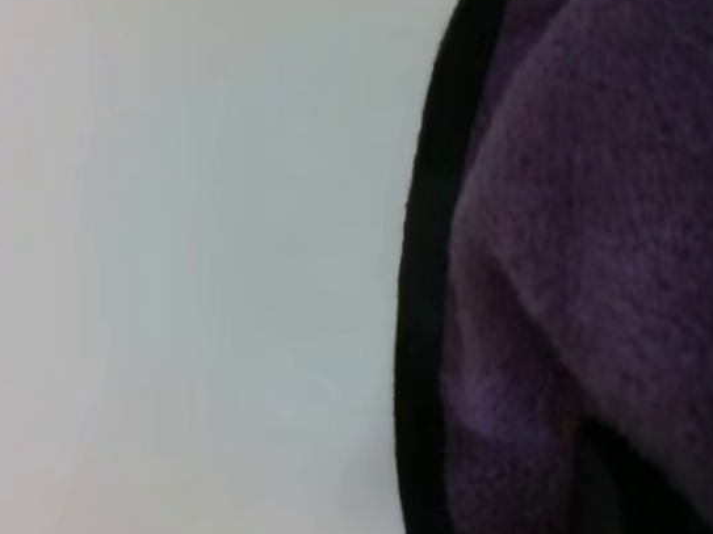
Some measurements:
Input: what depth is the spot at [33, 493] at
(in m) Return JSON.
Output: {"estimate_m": 0.17}
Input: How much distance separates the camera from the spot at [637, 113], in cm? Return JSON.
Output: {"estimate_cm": 11}
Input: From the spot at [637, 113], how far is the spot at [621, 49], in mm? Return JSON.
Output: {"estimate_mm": 9}
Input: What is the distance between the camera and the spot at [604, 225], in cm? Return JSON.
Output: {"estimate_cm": 11}
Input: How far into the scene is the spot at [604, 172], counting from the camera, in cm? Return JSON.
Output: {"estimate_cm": 11}
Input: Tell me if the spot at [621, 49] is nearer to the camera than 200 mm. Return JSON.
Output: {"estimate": true}
